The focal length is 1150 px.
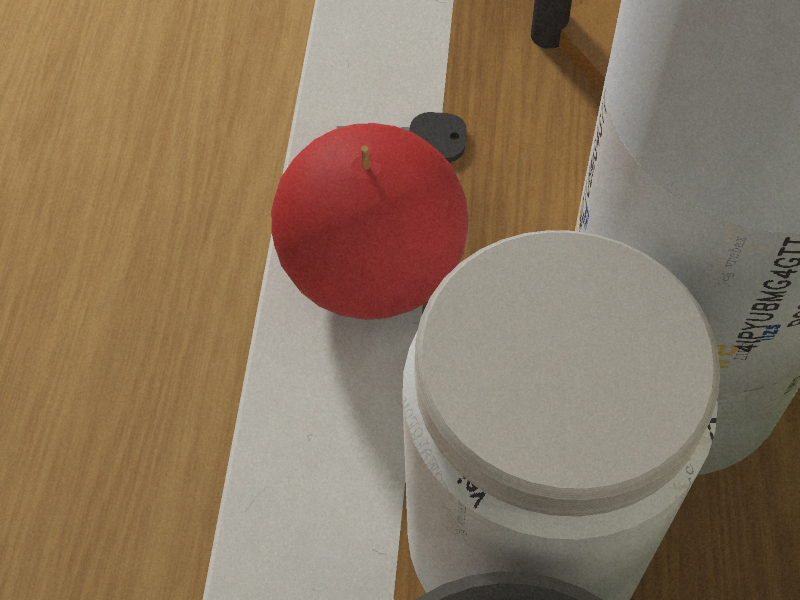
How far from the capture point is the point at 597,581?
315mm

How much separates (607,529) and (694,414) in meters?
0.04

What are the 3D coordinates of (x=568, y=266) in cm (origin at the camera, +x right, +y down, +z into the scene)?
(4.3, -0.9, 29.5)

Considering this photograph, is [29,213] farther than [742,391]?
Yes

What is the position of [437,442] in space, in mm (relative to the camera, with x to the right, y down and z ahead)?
(9, 35, 282)

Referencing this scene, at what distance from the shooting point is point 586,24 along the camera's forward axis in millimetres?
508

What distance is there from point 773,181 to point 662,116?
1.16 inches

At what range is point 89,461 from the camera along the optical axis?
43.70 inches

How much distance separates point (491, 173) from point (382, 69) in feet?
0.24

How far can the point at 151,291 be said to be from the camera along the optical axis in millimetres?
1207

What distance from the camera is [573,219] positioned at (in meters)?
0.47

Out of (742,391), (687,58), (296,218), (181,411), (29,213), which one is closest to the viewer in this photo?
(687,58)

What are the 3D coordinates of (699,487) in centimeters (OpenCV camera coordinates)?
(10.7, 6.7, 40.8)

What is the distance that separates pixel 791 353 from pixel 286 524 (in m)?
0.18

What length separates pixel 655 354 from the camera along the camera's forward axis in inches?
11.10

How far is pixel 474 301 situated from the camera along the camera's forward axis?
29.1 centimetres

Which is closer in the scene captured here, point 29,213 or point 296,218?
point 296,218

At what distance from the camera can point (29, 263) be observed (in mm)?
1228

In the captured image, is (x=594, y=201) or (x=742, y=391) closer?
(x=594, y=201)

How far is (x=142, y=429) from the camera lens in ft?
3.69

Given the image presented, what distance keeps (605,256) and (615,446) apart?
53 millimetres

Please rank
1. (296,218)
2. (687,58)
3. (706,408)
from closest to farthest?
(687,58), (706,408), (296,218)

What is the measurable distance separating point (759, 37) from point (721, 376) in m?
0.14
